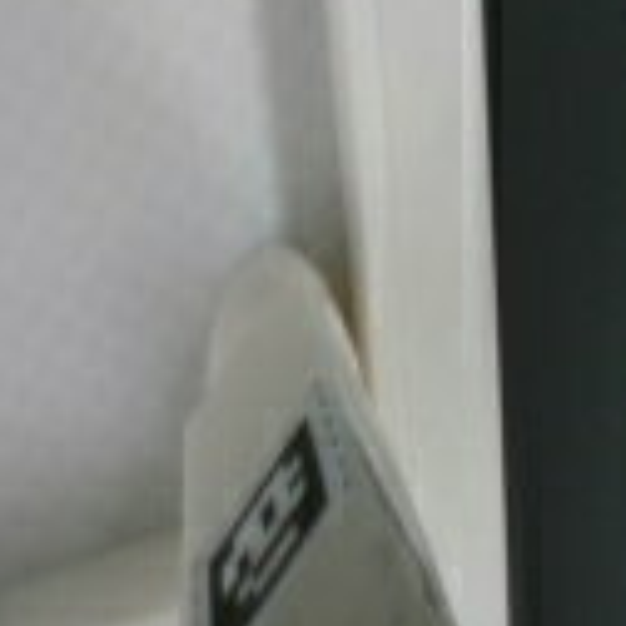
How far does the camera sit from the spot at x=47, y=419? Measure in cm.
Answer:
18.5
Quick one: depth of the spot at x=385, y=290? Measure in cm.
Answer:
16.5
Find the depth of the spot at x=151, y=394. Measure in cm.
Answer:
18.7
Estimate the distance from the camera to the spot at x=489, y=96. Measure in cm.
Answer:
19.1
